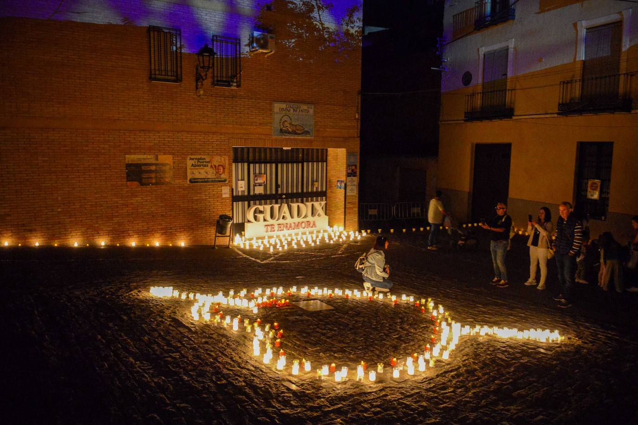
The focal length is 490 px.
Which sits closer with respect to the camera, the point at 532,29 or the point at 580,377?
the point at 580,377

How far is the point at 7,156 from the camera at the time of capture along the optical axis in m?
12.9

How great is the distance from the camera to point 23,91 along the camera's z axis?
1295 cm

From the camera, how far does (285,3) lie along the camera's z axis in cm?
1678

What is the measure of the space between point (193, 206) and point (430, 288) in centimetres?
816

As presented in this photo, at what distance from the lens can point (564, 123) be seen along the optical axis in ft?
58.4

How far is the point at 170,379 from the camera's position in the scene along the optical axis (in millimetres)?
6539

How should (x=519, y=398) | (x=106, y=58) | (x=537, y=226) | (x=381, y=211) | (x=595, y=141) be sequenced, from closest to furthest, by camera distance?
(x=519, y=398), (x=537, y=226), (x=106, y=58), (x=595, y=141), (x=381, y=211)

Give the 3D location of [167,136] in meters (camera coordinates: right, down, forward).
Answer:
(-4.63, -2.34, 15.16)

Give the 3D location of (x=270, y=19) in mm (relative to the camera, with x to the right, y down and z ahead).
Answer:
(-1609, -6475, 16562)

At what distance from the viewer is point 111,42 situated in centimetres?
1398

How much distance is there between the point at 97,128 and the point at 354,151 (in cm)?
927

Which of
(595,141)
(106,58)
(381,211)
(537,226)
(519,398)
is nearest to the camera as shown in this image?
(519,398)

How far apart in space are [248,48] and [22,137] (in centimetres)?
720

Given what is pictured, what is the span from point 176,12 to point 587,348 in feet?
45.1

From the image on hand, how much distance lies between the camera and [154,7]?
571 inches

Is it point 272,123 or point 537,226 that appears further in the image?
point 272,123

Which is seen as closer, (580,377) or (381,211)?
(580,377)

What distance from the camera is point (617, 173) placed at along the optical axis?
16188 mm

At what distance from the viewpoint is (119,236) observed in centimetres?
1461

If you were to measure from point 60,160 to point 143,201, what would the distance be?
98.1 inches

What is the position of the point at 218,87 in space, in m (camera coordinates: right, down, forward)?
(-3.23, -3.99, 15.84)

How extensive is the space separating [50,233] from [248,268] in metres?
5.60
